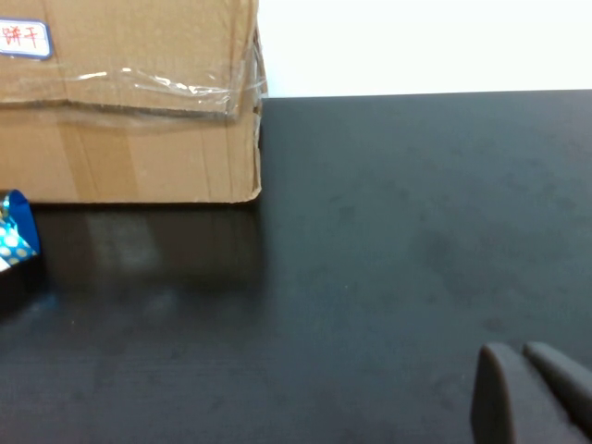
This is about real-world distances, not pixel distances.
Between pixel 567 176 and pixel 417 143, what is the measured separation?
13.6 centimetres

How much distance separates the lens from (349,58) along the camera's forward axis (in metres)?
0.617

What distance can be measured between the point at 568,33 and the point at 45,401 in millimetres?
622

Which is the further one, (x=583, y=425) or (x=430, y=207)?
(x=430, y=207)

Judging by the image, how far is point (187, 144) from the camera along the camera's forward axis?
0.423 meters

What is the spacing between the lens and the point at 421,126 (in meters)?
0.572

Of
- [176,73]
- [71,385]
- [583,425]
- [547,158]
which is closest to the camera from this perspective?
[583,425]

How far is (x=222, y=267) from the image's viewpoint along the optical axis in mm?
404

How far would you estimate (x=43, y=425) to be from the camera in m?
0.304

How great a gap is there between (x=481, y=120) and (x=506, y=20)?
0.391 feet

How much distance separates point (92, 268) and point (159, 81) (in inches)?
5.49

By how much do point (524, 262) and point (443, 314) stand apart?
8.9 cm

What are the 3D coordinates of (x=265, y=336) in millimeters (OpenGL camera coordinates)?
(-19, -65, -356)

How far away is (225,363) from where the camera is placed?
33.9 centimetres

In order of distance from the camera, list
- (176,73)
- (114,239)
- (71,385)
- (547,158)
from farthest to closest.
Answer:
(547,158) → (114,239) → (176,73) → (71,385)

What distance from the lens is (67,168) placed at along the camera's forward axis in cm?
43.6

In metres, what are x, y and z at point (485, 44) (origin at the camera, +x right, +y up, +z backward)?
(0.210, 0.208, -0.622)

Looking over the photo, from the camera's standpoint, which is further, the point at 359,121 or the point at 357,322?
the point at 359,121

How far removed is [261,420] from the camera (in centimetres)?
31.1

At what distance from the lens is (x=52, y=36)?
13.97 inches

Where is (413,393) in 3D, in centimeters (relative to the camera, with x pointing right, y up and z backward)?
(6.9, -9.3, -32.8)

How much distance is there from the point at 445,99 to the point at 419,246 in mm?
257

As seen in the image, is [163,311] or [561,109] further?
[561,109]
